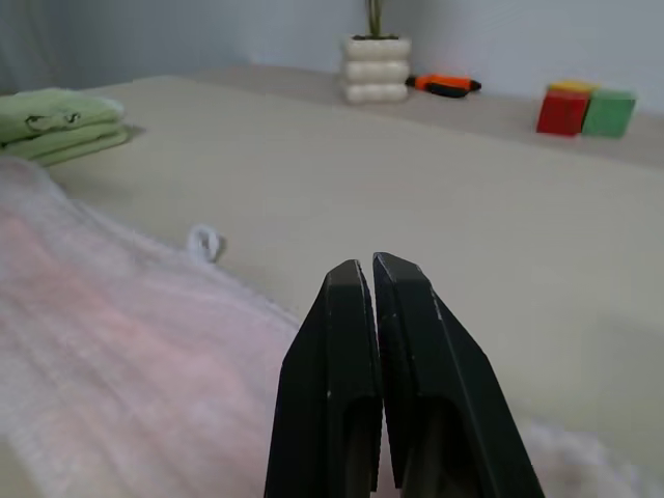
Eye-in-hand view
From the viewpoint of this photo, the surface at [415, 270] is 8 cm away.
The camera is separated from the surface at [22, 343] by 18 cm.
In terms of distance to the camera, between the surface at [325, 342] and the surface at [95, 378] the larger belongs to the surface at [95, 378].
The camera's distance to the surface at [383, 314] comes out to 8 cm.
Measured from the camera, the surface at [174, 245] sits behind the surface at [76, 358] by 8 cm.
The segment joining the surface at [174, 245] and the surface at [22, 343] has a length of 9 cm.
